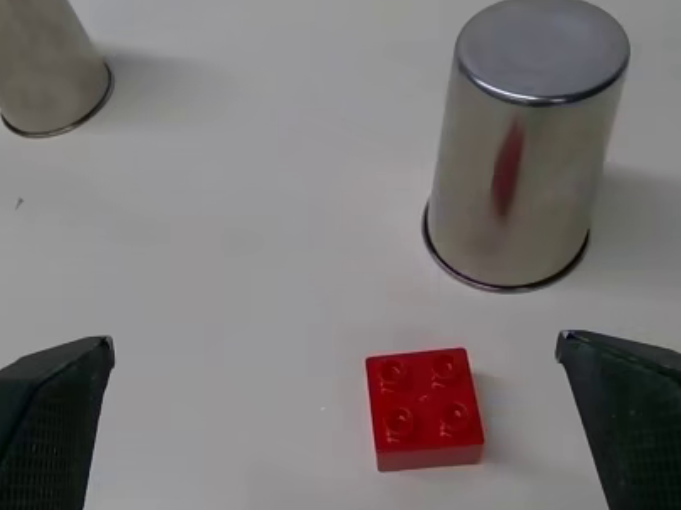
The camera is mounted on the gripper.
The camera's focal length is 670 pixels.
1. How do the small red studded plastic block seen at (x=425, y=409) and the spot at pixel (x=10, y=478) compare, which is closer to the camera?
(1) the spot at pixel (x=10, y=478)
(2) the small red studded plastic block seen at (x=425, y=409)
1
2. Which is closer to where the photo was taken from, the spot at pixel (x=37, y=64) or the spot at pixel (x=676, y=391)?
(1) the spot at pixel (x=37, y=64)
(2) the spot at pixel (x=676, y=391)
2
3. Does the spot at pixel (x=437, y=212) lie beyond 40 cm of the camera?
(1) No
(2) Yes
1
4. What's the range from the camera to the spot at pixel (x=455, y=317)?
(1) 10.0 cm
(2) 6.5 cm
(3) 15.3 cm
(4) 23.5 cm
4
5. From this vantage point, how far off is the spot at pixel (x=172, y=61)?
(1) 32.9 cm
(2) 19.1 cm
1
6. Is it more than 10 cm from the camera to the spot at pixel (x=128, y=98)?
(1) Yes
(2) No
1
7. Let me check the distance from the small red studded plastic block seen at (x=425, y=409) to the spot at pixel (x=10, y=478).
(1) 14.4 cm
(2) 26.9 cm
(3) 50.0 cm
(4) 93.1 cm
1
